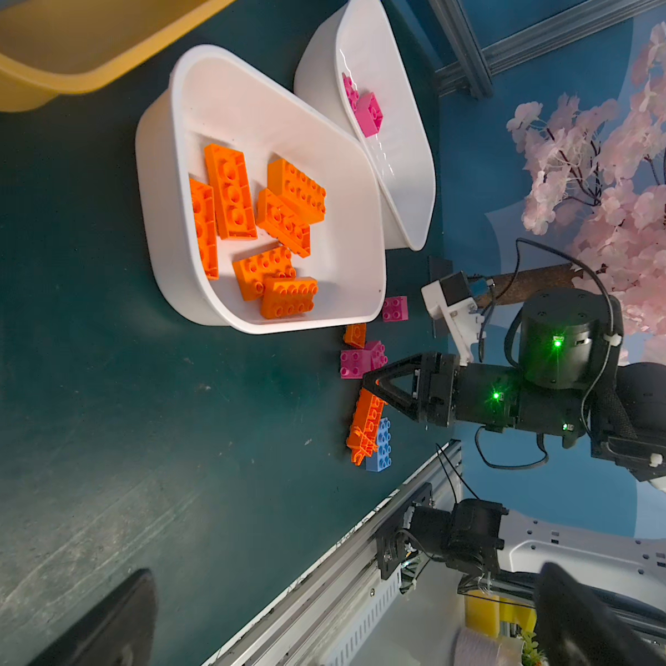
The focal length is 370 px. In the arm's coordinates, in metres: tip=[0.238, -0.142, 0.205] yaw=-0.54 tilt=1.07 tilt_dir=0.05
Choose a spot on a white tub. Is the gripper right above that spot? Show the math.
White tub: pixel (222, 105)
Where the gripper would land: (40, 480)
Offset right in the picture ≈ 0.087 m
Offset up in the picture ≈ 0.233 m
Picture right, in the arm's axes = (cos(yaw), sin(yaw)) = (cos(-0.54), sin(-0.54)) = (0.858, -0.514)
Picture up, in the arm's axes = (-sin(yaw), cos(yaw)) = (0.514, 0.858)
Move = offset right × picture right + offset up × picture up = 0.087 × (0.858, -0.514) + 0.233 × (0.514, 0.858) = (0.194, 0.155) m
Goal = tip + move = (0.238, -0.142) + (0.194, 0.155) = (0.432, 0.013) m
Length of the move = √(0.194² + 0.155²) = 0.248 m
Lined up (within 0.02 m)? 0.248 ≥ 0.02, so no
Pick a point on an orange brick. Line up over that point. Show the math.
Orange brick: pixel (226, 162)
Where the gripper would land: (40, 480)
Offset right in the picture ≈ 0.103 m
Offset up in the picture ≈ 0.206 m
Picture right, in the arm's axes = (cos(yaw), sin(yaw)) = (cos(-0.54), sin(-0.54)) = (0.858, -0.514)
Picture up, in the arm's axes = (-sin(yaw), cos(yaw)) = (0.514, 0.858)
Move = offset right × picture right + offset up × picture up = 0.103 × (0.858, -0.514) + 0.206 × (0.514, 0.858) = (0.194, 0.124) m
Goal = tip + move = (0.238, -0.142) + (0.194, 0.124) = (0.432, -0.018) m
Length of the move = √(0.194² + 0.124²) = 0.230 m
Lined up before the move (within 0.02 m)? 0.230 ≥ 0.02, so no
